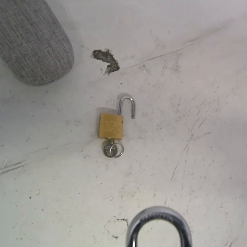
the surface at (77, 65) z distance from camera (mm): 258
the surface at (208, 79) to the surface at (49, 197) straight line (mm): 231
depth reading for the surface at (76, 133) (mm): 245
viewer distance to the surface at (49, 197) (mm): 228
closer: the surface at (143, 132) or the surface at (214, 58): surface at (143, 132)
measured depth of the surface at (223, 221) (mm): 266
camera range to the surface at (208, 79) (mm): 299
